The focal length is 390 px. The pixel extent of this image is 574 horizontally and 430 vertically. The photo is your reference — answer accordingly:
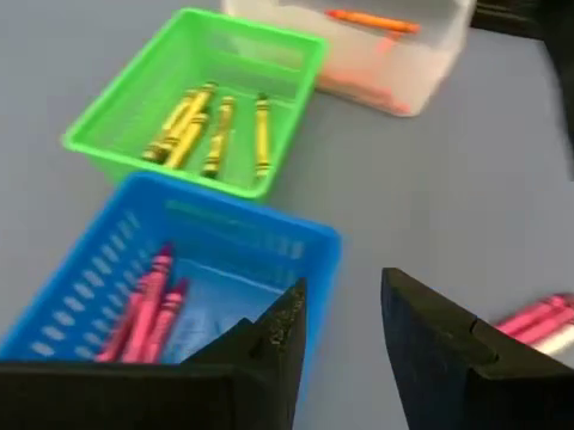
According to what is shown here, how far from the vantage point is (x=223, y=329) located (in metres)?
0.209

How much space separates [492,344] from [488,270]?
20.5 centimetres

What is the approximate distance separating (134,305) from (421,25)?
0.344 meters

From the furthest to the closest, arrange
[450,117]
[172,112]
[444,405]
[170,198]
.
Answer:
[450,117]
[172,112]
[170,198]
[444,405]

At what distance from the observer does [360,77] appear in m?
0.298

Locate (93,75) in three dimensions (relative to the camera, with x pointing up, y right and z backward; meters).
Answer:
(0.114, -0.158, -0.321)

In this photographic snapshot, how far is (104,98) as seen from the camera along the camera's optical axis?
0.224 m

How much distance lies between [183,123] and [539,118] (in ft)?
0.984

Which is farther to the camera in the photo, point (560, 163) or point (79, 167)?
point (560, 163)

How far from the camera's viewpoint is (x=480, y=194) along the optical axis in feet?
0.913

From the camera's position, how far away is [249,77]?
1.016ft

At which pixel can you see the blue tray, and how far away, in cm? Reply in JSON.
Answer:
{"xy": [92, 303], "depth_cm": 18.5}

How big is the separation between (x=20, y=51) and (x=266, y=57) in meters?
0.213

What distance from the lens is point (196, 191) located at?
0.193 meters

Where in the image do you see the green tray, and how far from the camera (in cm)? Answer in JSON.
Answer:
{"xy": [128, 114], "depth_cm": 24.5}

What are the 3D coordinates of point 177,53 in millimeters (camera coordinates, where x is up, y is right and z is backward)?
(117, -79, -282)

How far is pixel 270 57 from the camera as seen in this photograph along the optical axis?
0.963 ft

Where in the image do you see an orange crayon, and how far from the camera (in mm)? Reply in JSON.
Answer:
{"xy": [373, 19], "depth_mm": 369}

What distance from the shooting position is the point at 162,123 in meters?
0.280

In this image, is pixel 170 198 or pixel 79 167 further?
pixel 79 167
